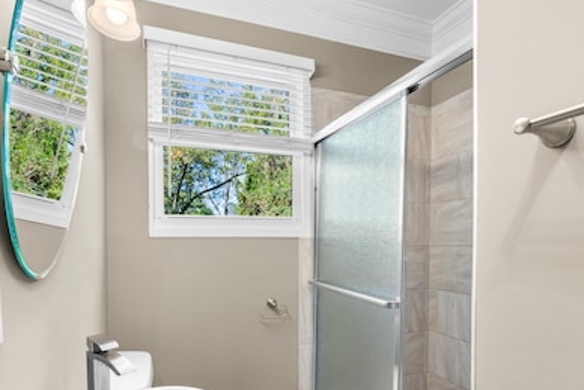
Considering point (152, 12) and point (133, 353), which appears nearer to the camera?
point (133, 353)

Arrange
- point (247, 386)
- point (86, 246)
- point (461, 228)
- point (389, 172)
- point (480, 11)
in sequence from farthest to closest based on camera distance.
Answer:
point (461, 228) > point (247, 386) > point (389, 172) > point (86, 246) > point (480, 11)

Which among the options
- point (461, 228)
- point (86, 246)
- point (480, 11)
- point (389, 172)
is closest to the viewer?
point (480, 11)

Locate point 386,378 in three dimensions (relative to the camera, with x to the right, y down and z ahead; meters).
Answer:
(0.37, 0.74, 1.31)

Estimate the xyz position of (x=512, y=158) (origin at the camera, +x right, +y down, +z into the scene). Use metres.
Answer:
(0.47, -0.07, 0.79)

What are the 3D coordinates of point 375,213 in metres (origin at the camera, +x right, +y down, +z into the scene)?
(0.35, 0.09, 1.48)

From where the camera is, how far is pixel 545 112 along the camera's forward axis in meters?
0.74

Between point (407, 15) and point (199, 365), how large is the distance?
2365 millimetres

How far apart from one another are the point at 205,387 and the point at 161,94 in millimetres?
1481

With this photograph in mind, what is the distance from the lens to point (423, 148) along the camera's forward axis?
238 cm

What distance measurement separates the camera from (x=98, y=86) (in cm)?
152

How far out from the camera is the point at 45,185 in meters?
0.75

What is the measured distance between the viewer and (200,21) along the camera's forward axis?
1.89 metres

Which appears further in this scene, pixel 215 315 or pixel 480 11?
pixel 215 315

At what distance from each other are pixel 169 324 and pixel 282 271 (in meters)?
0.64

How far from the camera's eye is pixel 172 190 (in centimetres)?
173

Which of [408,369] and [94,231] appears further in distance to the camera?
[408,369]

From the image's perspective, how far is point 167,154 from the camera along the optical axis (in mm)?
1739

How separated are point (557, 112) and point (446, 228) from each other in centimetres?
166

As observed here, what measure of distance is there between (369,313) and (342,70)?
144 centimetres

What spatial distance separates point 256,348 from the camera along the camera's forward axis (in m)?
1.75

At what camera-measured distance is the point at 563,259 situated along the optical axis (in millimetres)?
665

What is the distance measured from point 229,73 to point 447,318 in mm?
1898
